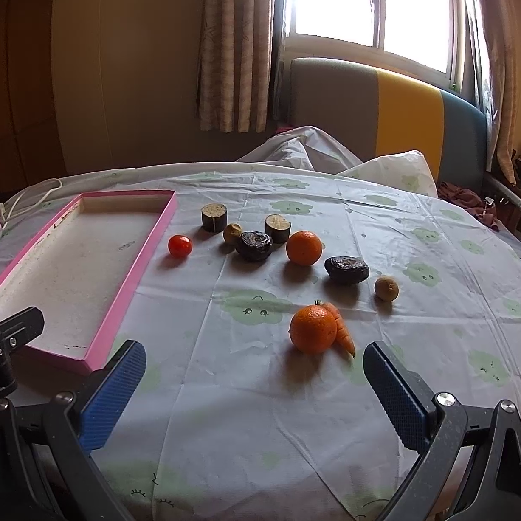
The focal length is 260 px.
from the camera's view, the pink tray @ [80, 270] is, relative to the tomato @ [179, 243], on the left.
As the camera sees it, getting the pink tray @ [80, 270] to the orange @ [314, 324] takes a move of 10.2 in right, 1.5 in down and 3.0 in back.
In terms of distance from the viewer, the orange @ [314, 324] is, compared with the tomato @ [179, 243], closer.
